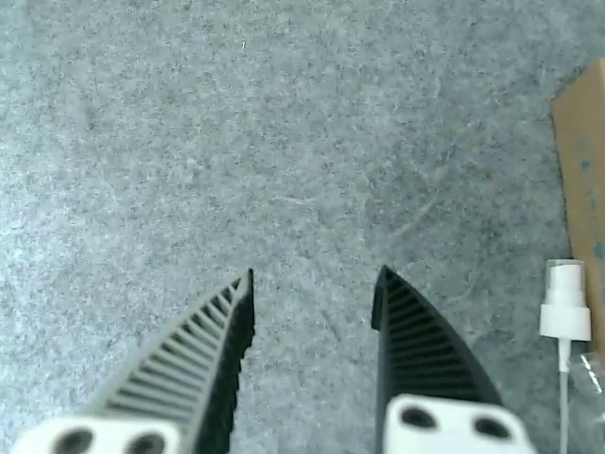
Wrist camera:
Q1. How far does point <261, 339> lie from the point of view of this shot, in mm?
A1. approximately 252 millimeters

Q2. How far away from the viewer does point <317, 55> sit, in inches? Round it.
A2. approximately 11 inches

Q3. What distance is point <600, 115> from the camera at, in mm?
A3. approximately 207 millimeters

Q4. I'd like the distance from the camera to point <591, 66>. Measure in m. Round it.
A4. approximately 0.21 meters

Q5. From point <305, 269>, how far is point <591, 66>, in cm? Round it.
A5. approximately 18 centimeters

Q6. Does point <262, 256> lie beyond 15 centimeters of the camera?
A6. yep

